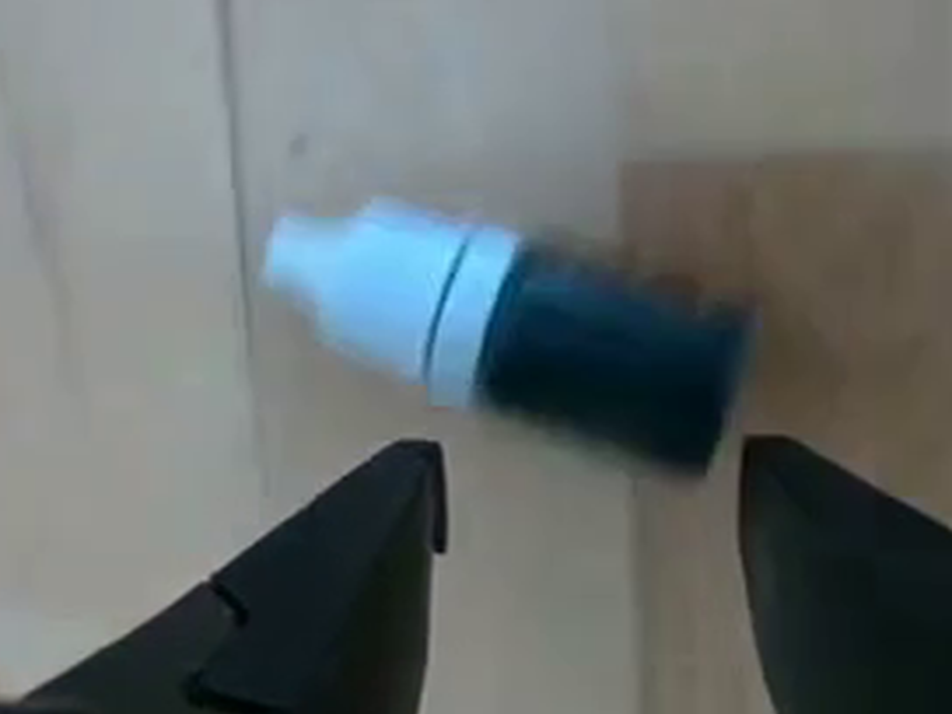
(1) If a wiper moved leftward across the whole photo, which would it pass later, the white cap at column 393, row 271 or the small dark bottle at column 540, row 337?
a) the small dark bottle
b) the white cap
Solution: b
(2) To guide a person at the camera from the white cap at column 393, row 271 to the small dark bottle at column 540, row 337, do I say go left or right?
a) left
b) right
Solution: b
